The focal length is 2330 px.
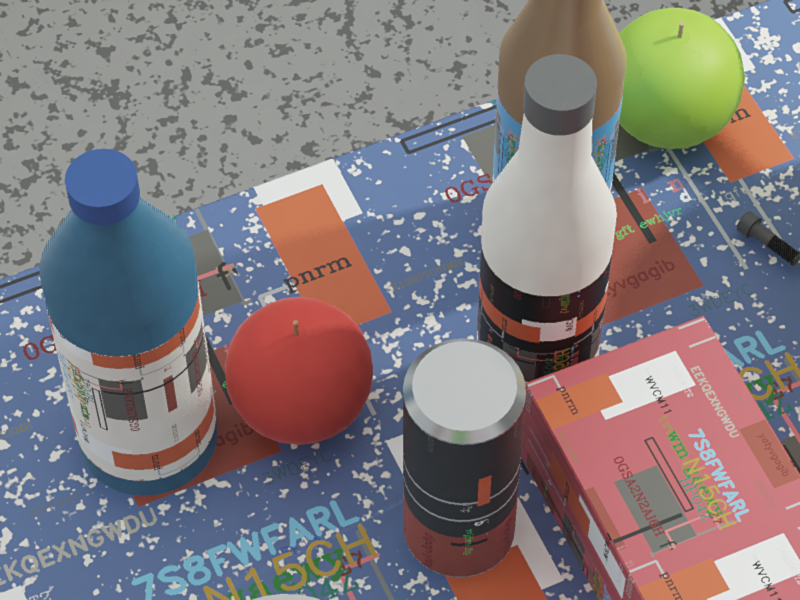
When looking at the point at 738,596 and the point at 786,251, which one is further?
the point at 786,251

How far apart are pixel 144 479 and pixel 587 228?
25.1cm

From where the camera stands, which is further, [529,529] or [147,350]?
[529,529]

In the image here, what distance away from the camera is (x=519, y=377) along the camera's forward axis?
100.5 centimetres

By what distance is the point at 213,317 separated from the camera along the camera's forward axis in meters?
1.180

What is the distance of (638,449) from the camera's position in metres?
1.063

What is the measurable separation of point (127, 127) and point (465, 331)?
0.928m

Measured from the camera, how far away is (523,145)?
99.6cm

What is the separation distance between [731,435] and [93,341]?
293mm

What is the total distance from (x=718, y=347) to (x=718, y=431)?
4.6cm

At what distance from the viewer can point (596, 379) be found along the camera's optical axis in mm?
1083

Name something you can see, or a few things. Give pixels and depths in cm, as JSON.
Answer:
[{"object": "can", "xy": [461, 455], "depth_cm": 99.8}]

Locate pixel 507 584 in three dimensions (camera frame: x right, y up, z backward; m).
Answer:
(0.051, -0.134, -1.097)

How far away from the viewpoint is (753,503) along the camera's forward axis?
3.435 ft

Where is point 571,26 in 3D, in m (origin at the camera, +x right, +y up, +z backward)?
(0.078, 0.124, -1.053)

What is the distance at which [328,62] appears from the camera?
2.086 meters

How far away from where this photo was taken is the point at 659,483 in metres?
1.053
